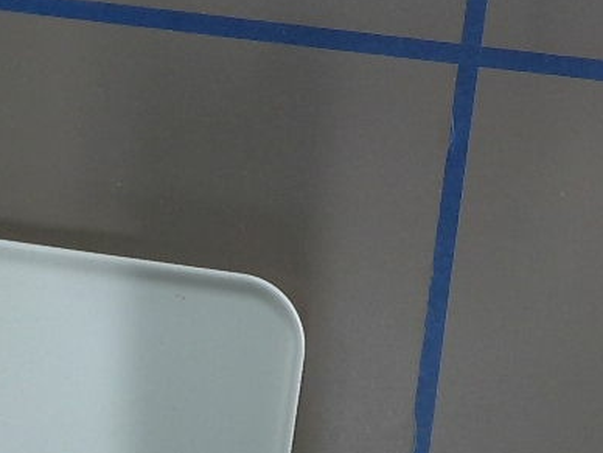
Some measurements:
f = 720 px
[request] What depth does the camera see the spot at pixel <240, 237> at? Answer in millimeters. No need to be exact. Answer in a sentence.
[reply] Looking through the camera, the spot at pixel <240, 237> is about 364 millimetres away.
[request] Is the camera more than 180 millimetres away from the spot at pixel <73, 449>? Reply YES or NO.
[reply] YES
[request] how far the spot at pixel <240, 237> from the spot at pixel <334, 207>
Answer in millimeters. No need to be exact. Answer in a sentence.
[reply] The spot at pixel <334, 207> lies at a distance from the spot at pixel <240, 237> of about 50 millimetres.
[request] How much distance lies between the spot at pixel <97, 383> and the spot at pixel <264, 413>, point to point? Answer in millimeters. No need to be exact. Answer in a sentence.
[reply] The Euclidean distance from the spot at pixel <97, 383> to the spot at pixel <264, 413> measures 86 millimetres.
[request] Can you tell how far the spot at pixel <264, 413> is from the camera? Answer in millimeters. No need to be exact. Answer in a sentence.
[reply] From the viewpoint of this photo, the spot at pixel <264, 413> is 367 millimetres away.
[request] The spot at pixel <544, 87> closer than 200 millimetres to the lens? Reply YES or NO.
[reply] NO
